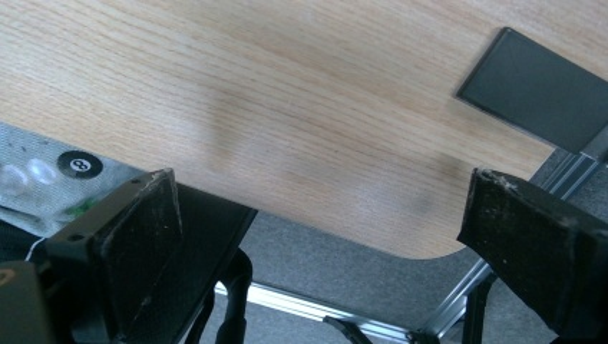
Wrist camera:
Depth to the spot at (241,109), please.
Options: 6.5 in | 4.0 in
4.0 in
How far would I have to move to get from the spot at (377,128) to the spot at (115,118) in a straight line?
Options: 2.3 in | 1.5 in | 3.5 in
3.5 in
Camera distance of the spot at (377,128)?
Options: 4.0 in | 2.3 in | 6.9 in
4.0 in
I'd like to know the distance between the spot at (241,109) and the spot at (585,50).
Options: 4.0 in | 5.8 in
4.0 in
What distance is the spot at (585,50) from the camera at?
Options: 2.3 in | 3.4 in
3.4 in
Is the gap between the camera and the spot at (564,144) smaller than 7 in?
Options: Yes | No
Yes
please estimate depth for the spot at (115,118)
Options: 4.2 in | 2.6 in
4.2 in
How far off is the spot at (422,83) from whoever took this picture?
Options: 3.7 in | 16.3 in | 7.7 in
3.7 in
